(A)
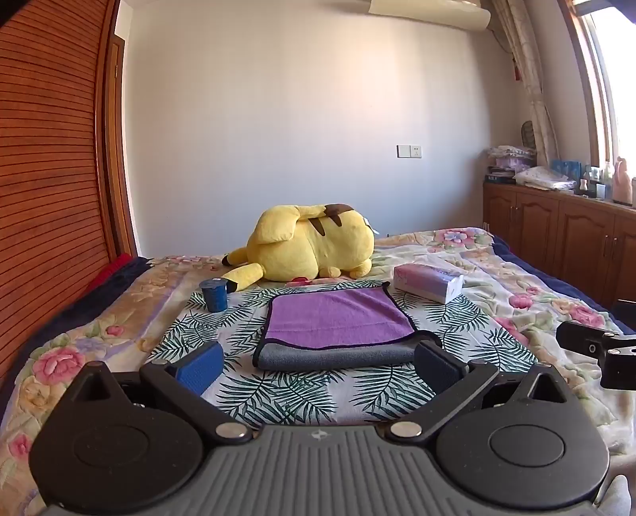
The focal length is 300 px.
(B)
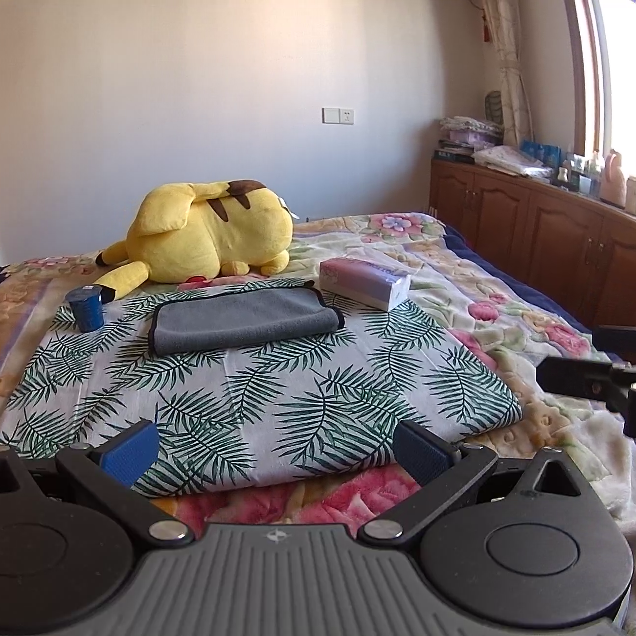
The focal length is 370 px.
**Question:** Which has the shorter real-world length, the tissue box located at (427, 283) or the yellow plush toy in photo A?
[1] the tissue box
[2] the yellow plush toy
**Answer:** 1

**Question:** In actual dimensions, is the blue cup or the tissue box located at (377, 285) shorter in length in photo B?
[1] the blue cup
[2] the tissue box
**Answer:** 1

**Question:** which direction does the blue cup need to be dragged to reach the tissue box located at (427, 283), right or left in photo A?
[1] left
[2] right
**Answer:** 2

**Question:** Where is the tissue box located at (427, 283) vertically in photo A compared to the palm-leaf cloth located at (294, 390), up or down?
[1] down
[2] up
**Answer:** 2

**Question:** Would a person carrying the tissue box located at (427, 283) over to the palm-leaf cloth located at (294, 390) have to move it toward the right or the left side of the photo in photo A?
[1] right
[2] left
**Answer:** 2

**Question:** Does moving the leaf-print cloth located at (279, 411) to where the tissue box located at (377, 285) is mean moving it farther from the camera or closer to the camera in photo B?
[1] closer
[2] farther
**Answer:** 2

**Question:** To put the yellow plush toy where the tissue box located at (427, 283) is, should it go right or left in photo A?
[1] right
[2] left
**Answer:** 1

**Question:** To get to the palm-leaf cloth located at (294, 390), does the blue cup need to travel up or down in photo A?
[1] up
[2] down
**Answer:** 2

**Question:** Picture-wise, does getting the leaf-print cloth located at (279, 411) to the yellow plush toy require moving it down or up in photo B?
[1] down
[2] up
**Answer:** 2

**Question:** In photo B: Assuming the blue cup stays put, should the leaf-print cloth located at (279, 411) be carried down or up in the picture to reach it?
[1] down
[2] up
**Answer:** 2

